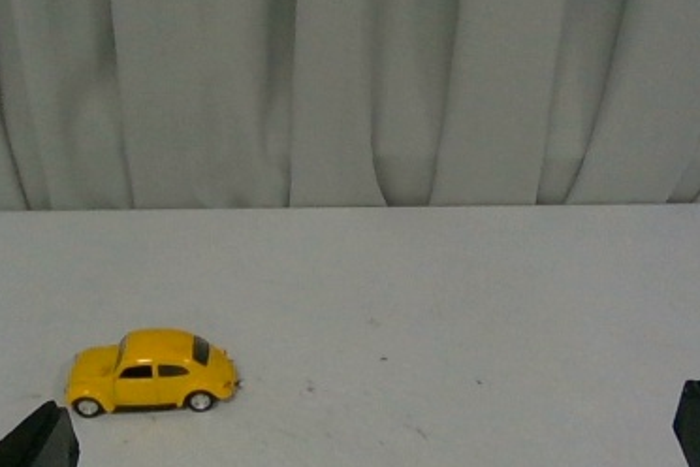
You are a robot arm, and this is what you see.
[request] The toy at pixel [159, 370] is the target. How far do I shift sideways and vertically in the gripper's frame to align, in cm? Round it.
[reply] 8 to the left / 21 down
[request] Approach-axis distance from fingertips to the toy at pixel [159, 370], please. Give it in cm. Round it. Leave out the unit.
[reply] 26
